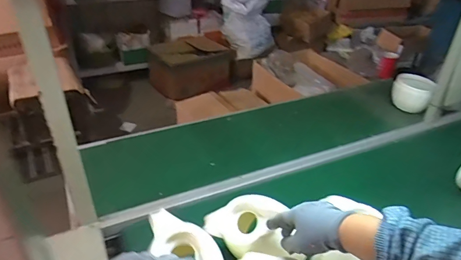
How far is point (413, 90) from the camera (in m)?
1.357
